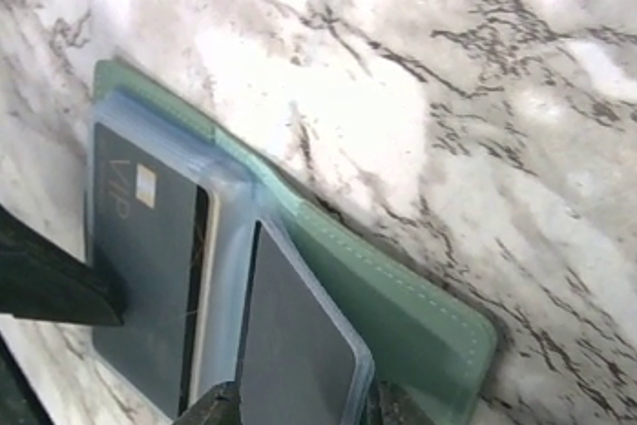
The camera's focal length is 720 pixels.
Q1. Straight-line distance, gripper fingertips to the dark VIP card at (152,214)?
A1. approx. 9 cm

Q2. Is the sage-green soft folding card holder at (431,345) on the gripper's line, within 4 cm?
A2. yes

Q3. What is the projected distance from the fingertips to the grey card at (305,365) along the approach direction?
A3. approx. 2 cm

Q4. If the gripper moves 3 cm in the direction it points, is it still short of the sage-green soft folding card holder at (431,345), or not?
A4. no

